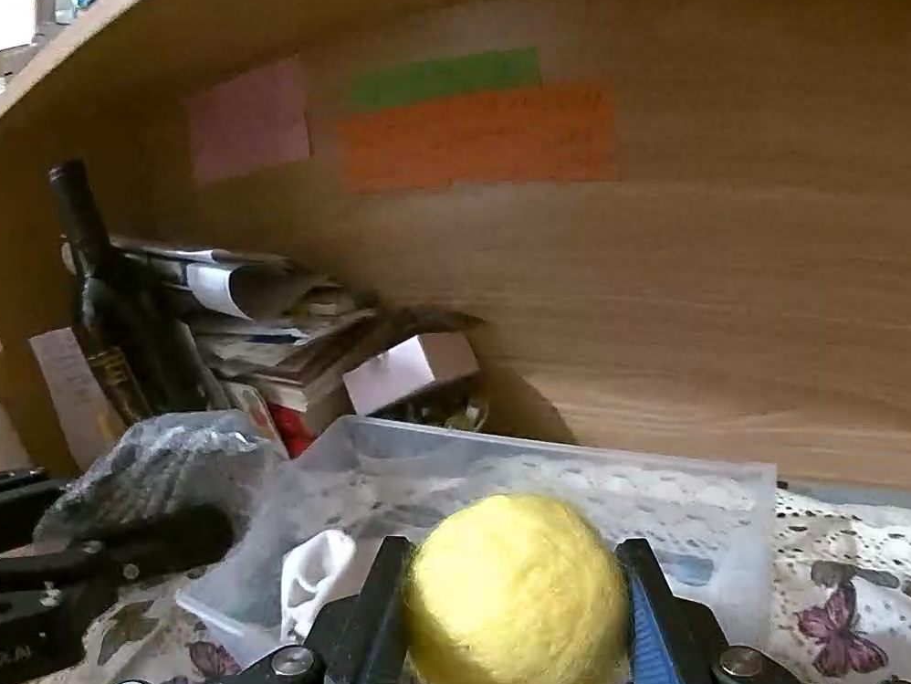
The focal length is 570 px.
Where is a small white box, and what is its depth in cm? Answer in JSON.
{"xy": [433, 359], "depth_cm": 37.3}
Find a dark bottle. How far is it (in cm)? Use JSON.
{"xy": [123, 325], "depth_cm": 30.5}
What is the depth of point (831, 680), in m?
0.220
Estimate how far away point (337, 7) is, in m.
0.252
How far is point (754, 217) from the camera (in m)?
0.308
